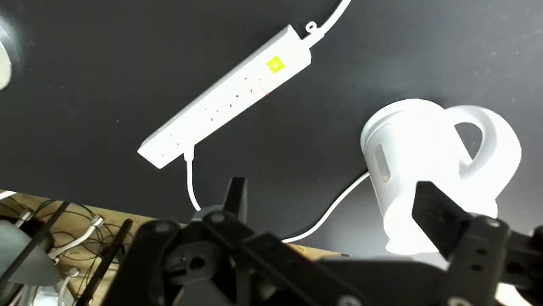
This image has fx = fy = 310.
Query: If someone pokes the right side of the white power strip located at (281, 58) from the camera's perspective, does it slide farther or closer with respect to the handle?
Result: farther
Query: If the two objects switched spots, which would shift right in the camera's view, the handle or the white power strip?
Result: the white power strip
